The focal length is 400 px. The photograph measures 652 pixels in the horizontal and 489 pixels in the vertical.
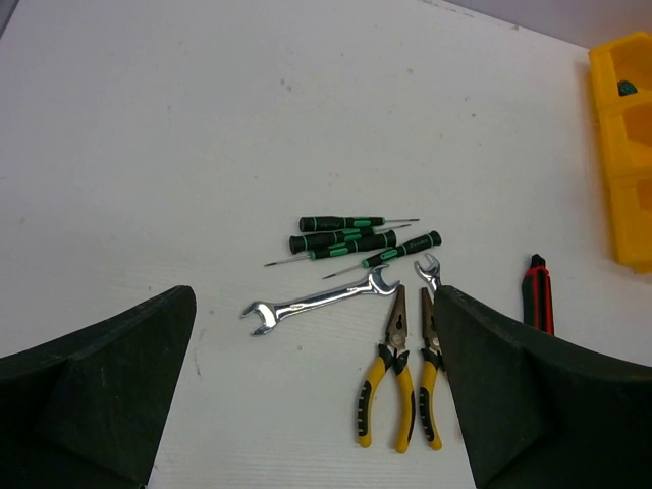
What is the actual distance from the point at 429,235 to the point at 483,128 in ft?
0.663

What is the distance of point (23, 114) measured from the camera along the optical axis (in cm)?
39.3

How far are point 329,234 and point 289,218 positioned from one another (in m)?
0.047

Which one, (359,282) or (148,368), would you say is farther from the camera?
(359,282)

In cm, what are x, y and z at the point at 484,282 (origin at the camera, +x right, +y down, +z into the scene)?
(18.4, 3.8, 46.7)

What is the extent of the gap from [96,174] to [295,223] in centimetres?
20.5

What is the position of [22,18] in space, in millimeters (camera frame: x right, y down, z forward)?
(-329, -249, 425)

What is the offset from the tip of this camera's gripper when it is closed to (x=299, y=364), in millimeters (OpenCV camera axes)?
(-22, 93, 234)

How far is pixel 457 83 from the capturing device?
0.561 m

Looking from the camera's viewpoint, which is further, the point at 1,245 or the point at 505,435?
the point at 1,245

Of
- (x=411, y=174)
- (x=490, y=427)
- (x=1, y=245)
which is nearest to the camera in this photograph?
(x=490, y=427)

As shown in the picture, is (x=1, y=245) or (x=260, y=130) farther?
(x=260, y=130)

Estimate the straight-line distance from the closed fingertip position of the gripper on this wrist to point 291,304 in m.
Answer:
0.253

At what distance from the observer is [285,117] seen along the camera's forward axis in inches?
18.47

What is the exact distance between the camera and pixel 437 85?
549mm

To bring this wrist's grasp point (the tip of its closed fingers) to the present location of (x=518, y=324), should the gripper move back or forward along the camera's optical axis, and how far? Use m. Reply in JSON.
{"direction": "back", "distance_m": 0.048}

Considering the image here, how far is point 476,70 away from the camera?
1.900 ft

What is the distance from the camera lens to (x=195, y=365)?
36.0 cm

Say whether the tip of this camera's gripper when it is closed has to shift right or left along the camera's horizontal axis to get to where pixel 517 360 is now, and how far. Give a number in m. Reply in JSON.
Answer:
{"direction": "right", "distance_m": 0.046}

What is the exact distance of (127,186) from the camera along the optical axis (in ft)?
1.298

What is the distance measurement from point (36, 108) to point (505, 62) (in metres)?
0.619

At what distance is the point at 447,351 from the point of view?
135 millimetres

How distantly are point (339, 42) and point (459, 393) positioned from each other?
0.520 meters

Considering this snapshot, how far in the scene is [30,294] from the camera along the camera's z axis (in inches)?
13.55

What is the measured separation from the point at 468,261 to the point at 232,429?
0.313m

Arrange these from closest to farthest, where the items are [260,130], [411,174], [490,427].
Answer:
1. [490,427]
2. [260,130]
3. [411,174]

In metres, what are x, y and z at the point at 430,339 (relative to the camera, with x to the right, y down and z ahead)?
(0.107, 0.094, 0.418)
